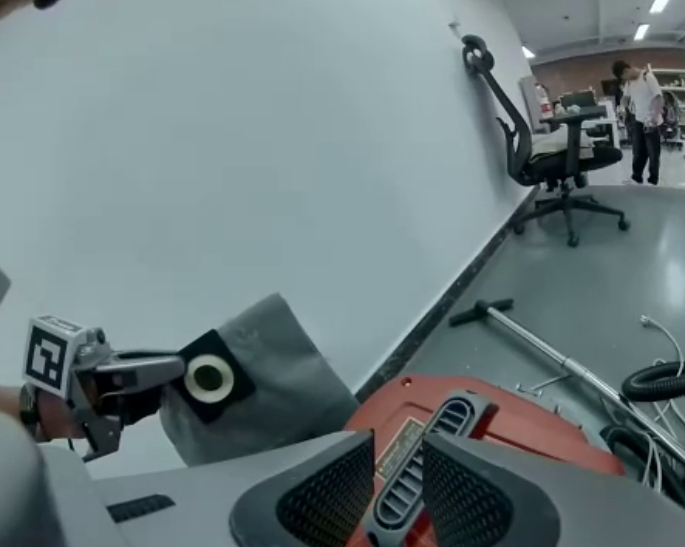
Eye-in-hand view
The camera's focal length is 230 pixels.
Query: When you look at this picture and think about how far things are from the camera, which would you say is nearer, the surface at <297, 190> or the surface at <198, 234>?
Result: surface at <198, 234>
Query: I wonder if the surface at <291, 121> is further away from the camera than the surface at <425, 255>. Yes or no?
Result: No
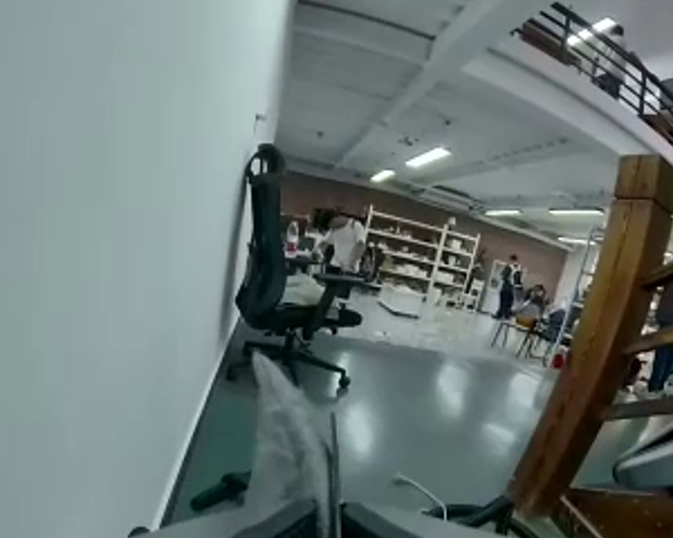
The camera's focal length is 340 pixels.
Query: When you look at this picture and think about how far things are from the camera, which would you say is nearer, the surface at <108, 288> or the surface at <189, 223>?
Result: surface at <108, 288>
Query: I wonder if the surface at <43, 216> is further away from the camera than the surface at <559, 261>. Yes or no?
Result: No
